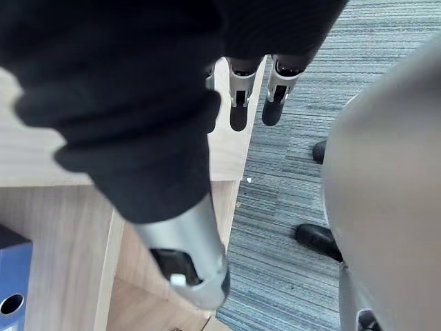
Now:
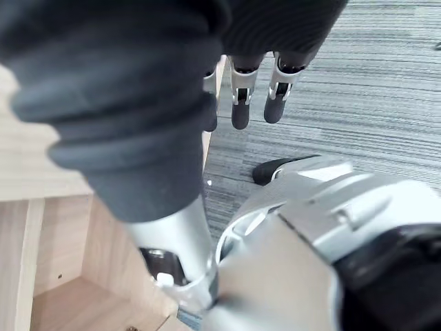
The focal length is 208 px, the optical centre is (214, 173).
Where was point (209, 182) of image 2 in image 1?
[249, 179]
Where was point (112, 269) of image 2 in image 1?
[149, 269]
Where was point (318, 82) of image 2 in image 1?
[368, 73]
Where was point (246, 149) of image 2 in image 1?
[289, 144]
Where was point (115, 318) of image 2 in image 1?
[157, 318]
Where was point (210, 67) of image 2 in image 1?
on the gripper
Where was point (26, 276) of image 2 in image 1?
[107, 268]
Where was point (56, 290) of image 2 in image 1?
hidden
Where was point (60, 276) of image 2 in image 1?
hidden
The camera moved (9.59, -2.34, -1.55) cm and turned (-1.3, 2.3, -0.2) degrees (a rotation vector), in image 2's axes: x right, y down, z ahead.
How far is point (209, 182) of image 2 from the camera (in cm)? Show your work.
Match in image 1: (249, 179)
Lens distortion: small
With the camera's turn undone = (249, 179) rotated by (1.3, -2.3, 0.2) degrees = (240, 174)
Shift in x = 240 - 209 = 31 px
Pixels from centre = 240 - 214 = 26 px
Depth = (focal length * move right - pixels from centre * move ahead) / shift = (208 * 9.59 - 26 * (-1.55)) / 31 = (1994.72 - (-40.3)) / 31 = 2035.02 / 31 = 65.6 cm
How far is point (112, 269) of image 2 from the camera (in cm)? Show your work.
Match in image 1: (149, 269)
Lens distortion: small
With the camera's turn undone = (149, 269) rotated by (1.3, -2.3, 0.2) degrees = (140, 264)
Shift in x = 140 - 112 = 28 px
Pixels from centre = 140 - 214 = -74 px
Depth = (focal length * move right - pixels from centre * move ahead) / shift = (208 * 9.59 - (-74) * (-1.55)) / 28 = (1994.72 - 114.7) / 28 = 1880.02 / 28 = 67.1 cm
